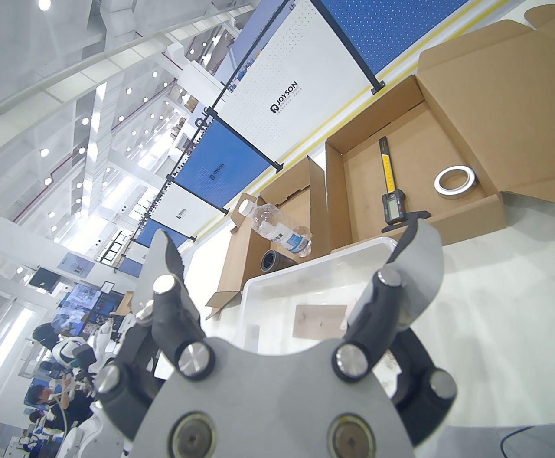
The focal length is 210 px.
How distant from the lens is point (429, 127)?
371 mm

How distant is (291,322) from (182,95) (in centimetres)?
588.2

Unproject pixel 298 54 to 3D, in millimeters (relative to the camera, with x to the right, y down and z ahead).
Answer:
(190, -1427, 1719)

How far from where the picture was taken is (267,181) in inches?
113.93

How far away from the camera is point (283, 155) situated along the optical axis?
2635 mm

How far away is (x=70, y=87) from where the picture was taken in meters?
2.88

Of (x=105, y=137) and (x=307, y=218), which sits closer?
(x=307, y=218)

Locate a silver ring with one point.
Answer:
(455, 179)

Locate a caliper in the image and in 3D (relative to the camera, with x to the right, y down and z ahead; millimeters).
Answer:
[389, 186], at (202, -62, 366)

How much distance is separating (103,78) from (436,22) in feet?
14.77

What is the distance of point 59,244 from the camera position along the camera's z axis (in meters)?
4.96

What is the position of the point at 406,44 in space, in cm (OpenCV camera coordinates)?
(100.3, -136.8, 149.5)

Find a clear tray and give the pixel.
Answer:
(304, 278)

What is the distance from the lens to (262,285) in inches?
16.13

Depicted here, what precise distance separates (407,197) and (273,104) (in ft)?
6.99

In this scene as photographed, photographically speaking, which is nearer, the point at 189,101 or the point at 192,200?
the point at 192,200

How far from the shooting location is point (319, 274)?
0.34 m

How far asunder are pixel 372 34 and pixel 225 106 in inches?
57.84

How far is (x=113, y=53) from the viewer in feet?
10.97

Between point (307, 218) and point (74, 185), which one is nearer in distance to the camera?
point (307, 218)
